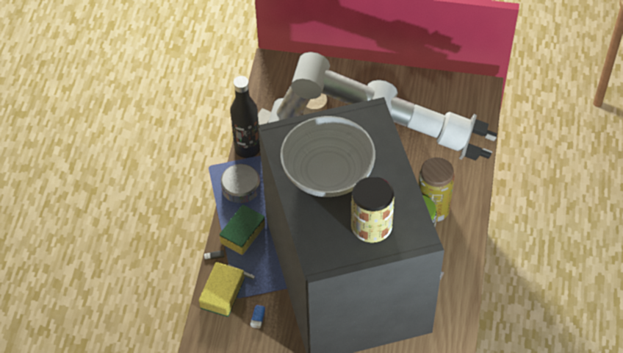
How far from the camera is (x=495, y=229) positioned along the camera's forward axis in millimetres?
3445

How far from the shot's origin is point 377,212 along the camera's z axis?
2.090 m

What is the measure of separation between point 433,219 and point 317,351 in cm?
37.0

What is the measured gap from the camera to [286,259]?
237.5cm

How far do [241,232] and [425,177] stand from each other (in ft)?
1.315

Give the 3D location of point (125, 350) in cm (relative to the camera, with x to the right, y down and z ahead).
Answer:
(-49.9, 46.8, 324.3)

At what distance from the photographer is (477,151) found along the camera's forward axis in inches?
98.08

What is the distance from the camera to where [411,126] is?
8.199 ft

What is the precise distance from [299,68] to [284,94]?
0.334 meters

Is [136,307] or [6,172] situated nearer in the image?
[136,307]

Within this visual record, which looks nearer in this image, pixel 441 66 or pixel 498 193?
pixel 441 66

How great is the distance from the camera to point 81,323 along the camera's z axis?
3291mm

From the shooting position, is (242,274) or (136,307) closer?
(242,274)

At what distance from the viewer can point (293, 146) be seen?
89.24 inches

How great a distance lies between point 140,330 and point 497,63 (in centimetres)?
121.3

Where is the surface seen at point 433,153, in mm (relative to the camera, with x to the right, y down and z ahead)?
(272, -52, 2681)

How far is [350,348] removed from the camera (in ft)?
7.822
